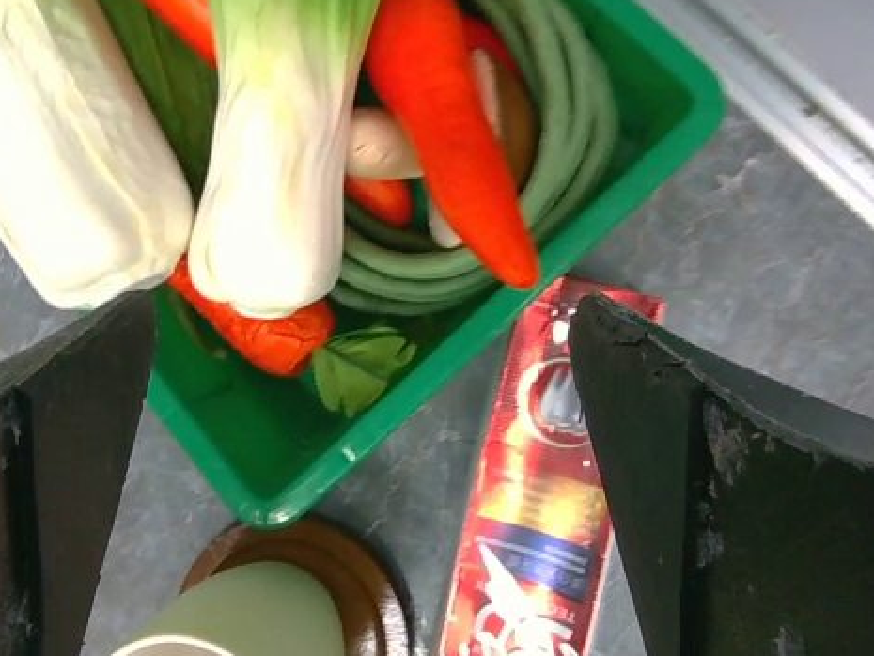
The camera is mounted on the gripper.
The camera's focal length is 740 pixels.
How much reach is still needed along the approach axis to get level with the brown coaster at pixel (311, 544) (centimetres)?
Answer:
1.6 centimetres
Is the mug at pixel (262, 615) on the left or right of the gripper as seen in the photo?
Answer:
Left
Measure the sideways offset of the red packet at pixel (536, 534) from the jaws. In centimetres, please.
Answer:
6.7 centimetres right
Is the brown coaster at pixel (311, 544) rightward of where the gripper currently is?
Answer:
No
